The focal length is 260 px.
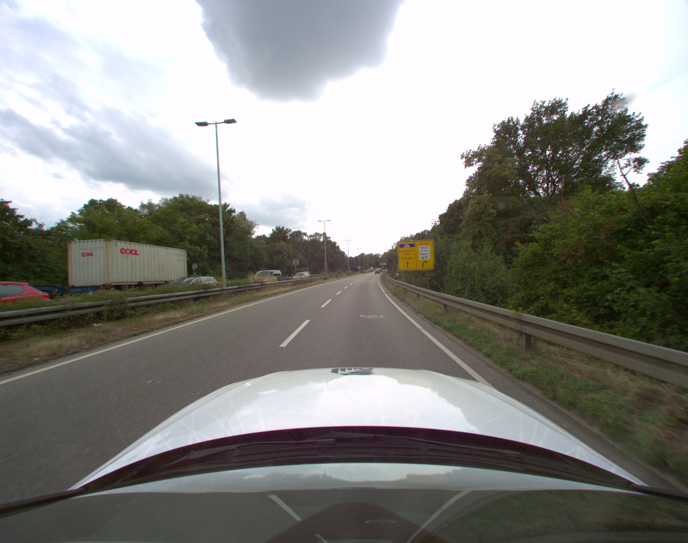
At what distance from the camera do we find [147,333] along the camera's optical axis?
21.1 feet

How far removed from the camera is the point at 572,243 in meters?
7.43

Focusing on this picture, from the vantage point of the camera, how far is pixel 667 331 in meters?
5.38

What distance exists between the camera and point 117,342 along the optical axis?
5.66 m

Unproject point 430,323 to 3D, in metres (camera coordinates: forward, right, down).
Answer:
(7.46, 2.38, 1.52)

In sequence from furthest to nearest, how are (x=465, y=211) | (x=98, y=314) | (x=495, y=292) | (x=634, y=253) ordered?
(x=465, y=211)
(x=495, y=292)
(x=98, y=314)
(x=634, y=253)

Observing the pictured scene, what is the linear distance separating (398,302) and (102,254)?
54.2 feet

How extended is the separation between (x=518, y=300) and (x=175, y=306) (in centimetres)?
1323

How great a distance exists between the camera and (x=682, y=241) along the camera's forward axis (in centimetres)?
510

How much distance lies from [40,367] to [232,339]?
291 cm

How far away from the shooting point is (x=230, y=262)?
5252 cm

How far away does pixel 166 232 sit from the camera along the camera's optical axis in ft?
120

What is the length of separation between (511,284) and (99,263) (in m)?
21.5

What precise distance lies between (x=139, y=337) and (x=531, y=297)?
12.1 m

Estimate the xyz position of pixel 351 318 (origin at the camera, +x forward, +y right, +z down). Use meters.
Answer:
(8.41, 0.09, 1.58)

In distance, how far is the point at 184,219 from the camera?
41.8 meters

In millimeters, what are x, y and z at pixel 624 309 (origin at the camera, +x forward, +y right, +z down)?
(5974, 6395, 916)

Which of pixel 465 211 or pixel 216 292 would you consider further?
pixel 465 211

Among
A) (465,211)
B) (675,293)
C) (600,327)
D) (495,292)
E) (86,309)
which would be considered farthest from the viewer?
(465,211)

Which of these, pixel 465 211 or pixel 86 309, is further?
pixel 465 211

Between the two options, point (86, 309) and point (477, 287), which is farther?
point (477, 287)

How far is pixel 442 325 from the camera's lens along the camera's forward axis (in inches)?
260

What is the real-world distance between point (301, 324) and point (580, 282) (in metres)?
8.34
